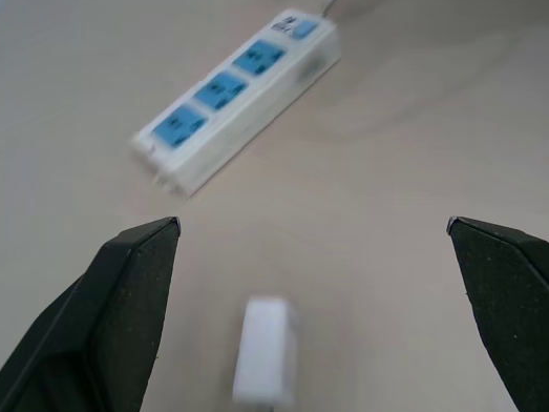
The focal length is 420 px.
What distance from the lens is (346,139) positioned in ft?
0.965

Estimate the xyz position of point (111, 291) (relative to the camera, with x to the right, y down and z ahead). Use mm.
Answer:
(-26, 14, 66)

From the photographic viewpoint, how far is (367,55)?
330 millimetres

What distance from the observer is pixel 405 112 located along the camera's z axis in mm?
291

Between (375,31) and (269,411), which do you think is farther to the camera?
(375,31)

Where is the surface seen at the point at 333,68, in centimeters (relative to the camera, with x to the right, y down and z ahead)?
(4.8, -11.2, 33.4)

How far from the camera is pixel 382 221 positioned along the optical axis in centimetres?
25.2

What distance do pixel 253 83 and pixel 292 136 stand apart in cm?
4.9

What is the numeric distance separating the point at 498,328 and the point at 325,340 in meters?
0.145

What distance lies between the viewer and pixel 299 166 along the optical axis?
29.3 cm

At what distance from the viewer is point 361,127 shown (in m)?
0.296

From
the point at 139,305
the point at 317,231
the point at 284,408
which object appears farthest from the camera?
the point at 317,231

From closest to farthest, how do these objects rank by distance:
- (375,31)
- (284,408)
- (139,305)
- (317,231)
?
(139,305), (284,408), (317,231), (375,31)

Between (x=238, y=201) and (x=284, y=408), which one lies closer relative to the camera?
(x=284, y=408)

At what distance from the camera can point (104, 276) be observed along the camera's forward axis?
0.069 m

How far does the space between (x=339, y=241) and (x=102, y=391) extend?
0.202m

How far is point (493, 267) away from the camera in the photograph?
0.277 feet

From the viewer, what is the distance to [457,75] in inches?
11.62

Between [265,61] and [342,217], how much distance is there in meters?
0.140

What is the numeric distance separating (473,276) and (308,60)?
0.263 m

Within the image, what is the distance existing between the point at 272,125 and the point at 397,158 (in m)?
0.100

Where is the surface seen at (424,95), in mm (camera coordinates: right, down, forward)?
(107, -79, 294)
